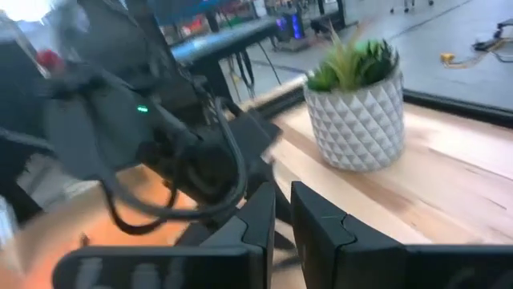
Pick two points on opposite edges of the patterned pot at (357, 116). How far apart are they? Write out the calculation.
Real size: about 12.2 cm
Opposite edges: (314, 133), (402, 116)
Size in pixels = sqrt((402 - 314)^2 + (133 - 116)^2) = 90 px
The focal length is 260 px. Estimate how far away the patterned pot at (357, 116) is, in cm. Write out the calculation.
Depth = focal length * real size / size in pixels = 260 * 12.2 / 90 = 35.2 cm
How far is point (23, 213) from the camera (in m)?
0.472
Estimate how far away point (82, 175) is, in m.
0.165
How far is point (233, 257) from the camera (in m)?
0.035
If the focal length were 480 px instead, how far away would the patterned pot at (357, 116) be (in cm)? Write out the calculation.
Depth = focal length * real size / size in pixels = 480 * 12.2 / 90 = 65.1 cm
